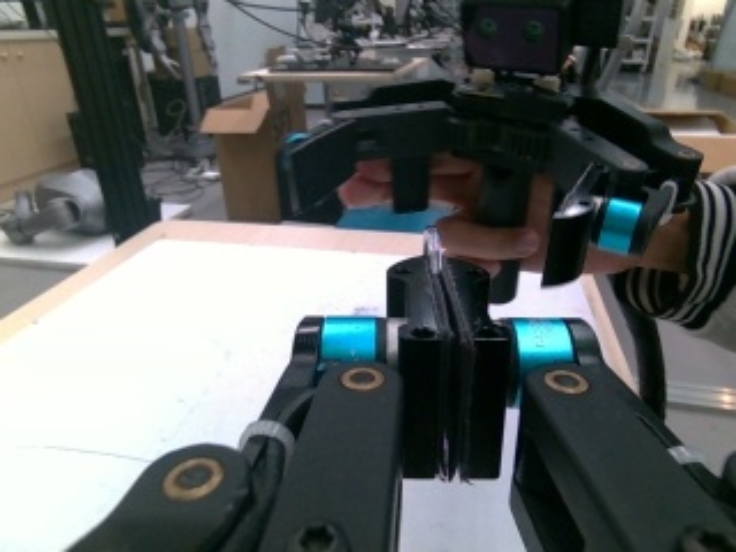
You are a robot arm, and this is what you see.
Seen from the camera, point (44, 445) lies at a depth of 33 centimeters.
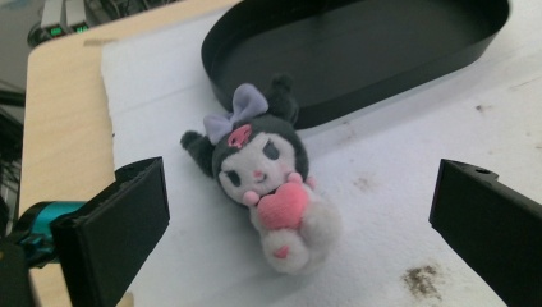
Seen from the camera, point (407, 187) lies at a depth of 21 centimeters.
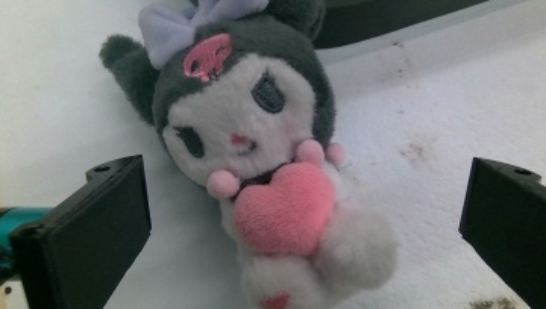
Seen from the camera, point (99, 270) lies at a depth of 7 centimeters.
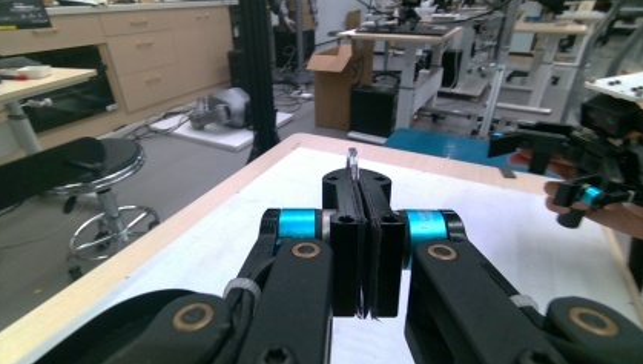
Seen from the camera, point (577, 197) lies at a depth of 29 centimeters.
